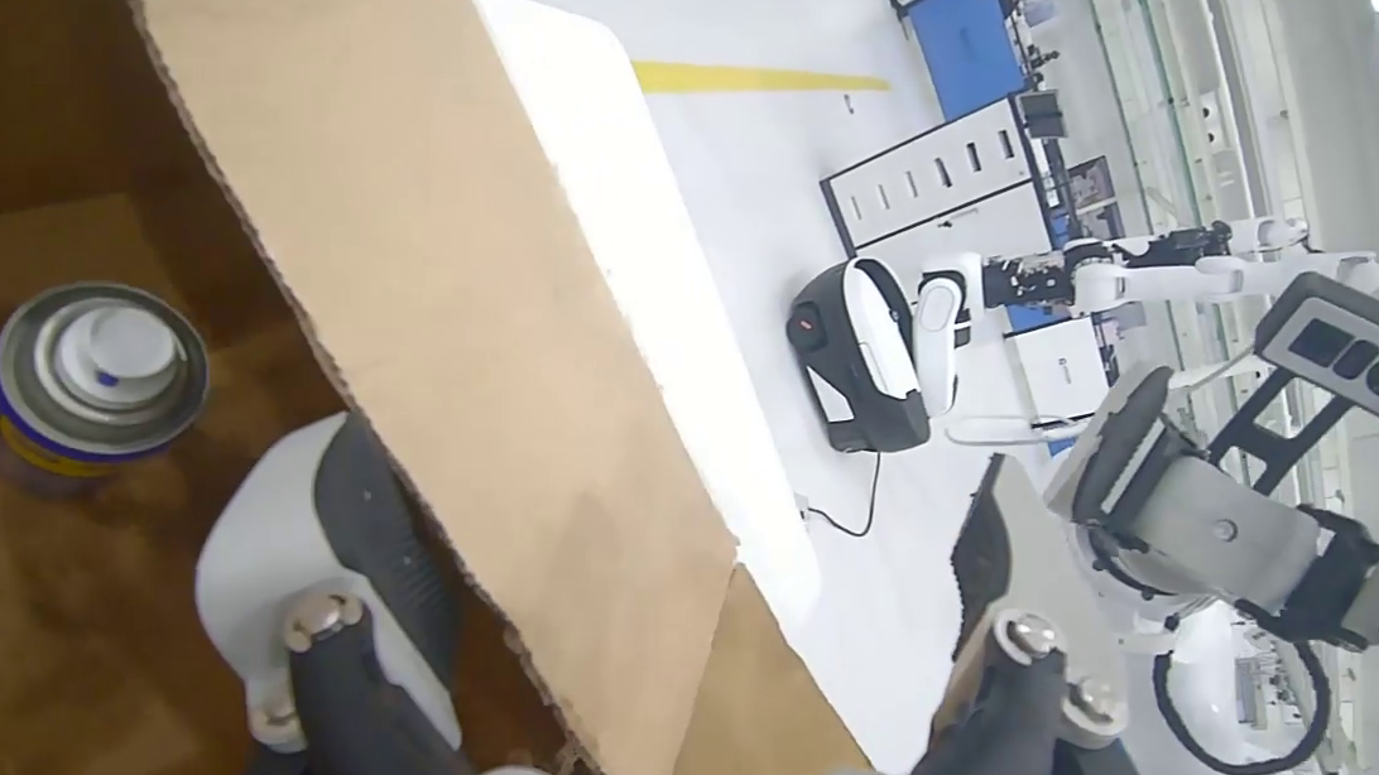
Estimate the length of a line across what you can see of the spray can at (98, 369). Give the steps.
Physical size ≈ 4.5 cm
Edge pixels: (85, 284), (113, 466)
Apparent size = √((113 - 85)² + (466 - 284)²) = 184 px
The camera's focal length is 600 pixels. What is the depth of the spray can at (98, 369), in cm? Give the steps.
Distance from the camera = focal length · physical size / apparent size = 600 · 4.5 / 184 = 14.7 cm
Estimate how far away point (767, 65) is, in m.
2.537
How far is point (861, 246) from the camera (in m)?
2.800
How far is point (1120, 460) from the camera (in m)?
0.214
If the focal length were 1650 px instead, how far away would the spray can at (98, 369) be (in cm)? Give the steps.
Distance from the camera = focal length · physical size / apparent size = 1650 · 4.5 / 184 = 40.4 cm
